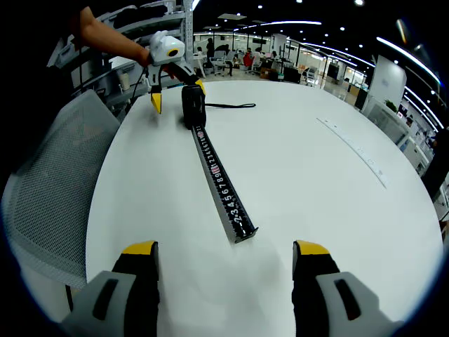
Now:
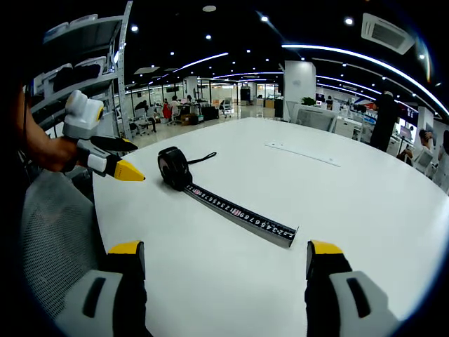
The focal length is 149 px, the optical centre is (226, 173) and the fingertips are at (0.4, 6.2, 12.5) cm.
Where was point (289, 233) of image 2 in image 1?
[244, 227]
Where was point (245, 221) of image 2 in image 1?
[214, 183]
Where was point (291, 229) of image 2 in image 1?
[251, 224]
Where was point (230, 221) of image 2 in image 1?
[204, 176]
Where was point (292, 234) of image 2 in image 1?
[249, 232]
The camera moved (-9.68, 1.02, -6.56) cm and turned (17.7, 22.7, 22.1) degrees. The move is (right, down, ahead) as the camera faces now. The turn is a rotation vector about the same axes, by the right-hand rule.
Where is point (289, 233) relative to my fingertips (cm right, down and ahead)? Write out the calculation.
In image 1: (244, 227)
Lens distortion: too large to triangulate
Depth by eye ≈ 18.9 cm
Right of the camera ≈ 9.1 cm
Down from the camera ≈ 8.7 cm
Offset = (right, down, depth) − fingertips = (9.1, 8.7, 18.9) − (0.4, 6.2, 12.5) = (8.7, 2.5, 6.4) cm
Would closing now pinch that exact spot? no
